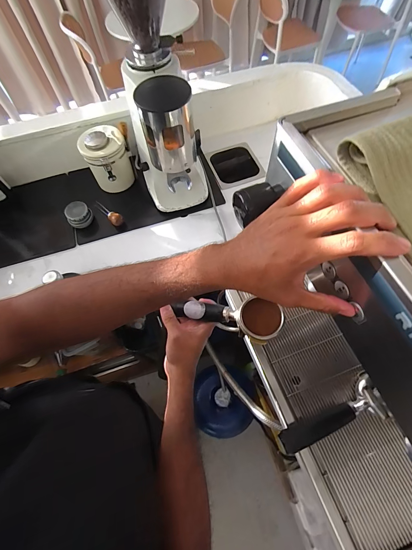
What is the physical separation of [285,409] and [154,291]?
38.0 cm

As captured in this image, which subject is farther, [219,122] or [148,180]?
[219,122]

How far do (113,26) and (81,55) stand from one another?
242 millimetres

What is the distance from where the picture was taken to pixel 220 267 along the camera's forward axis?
0.283 metres

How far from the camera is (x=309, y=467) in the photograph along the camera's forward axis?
484mm

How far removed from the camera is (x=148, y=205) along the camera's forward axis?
3.131 feet

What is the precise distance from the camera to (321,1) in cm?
181.1

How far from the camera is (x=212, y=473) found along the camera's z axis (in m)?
1.163

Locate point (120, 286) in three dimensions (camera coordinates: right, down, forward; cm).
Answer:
(-9.3, 1.3, 29.7)

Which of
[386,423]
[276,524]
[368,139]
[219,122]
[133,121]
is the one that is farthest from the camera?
[276,524]

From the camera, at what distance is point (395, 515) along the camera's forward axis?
1.370 feet

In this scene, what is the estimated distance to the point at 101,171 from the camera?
78.0 centimetres

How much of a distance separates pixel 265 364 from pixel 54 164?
79.8 cm

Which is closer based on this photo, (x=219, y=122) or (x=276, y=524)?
(x=219, y=122)

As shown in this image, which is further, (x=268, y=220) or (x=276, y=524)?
(x=276, y=524)

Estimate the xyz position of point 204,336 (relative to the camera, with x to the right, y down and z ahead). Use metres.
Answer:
(-0.002, 0.101, 0.449)

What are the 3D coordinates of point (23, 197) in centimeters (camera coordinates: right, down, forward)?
(-57.4, -24.5, 86.3)

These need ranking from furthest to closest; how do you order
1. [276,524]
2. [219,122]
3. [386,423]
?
[276,524], [219,122], [386,423]

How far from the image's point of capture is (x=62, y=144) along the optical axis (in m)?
0.758

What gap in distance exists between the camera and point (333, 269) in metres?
0.283

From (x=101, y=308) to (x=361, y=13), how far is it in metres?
2.657

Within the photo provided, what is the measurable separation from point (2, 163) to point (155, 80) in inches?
19.84

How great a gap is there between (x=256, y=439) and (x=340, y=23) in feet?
8.931
